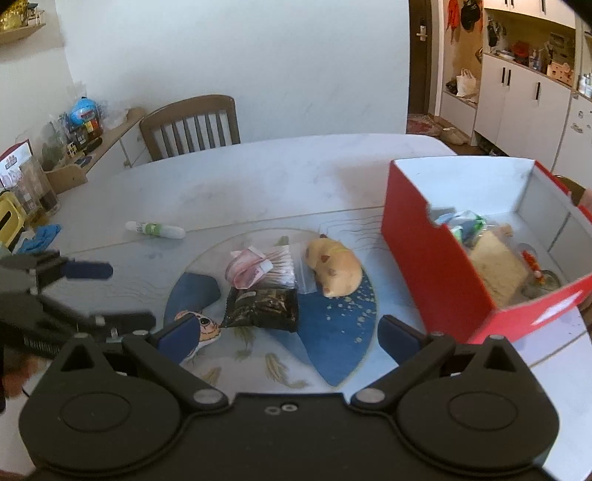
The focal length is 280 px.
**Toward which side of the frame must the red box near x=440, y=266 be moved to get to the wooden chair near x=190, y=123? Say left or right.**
left

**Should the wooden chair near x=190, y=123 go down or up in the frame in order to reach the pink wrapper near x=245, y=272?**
down

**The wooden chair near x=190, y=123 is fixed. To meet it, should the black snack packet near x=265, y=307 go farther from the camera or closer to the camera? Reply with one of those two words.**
farther

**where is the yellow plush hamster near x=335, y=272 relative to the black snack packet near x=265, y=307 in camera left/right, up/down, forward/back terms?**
6.4 centimeters to the right, 3.2 centimeters up and 0.1 centimeters forward

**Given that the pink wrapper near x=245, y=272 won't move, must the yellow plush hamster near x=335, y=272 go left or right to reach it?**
left

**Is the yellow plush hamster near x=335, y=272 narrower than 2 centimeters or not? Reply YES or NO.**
NO

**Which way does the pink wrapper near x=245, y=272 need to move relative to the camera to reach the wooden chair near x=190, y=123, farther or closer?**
farther

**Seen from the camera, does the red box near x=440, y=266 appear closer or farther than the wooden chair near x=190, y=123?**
closer

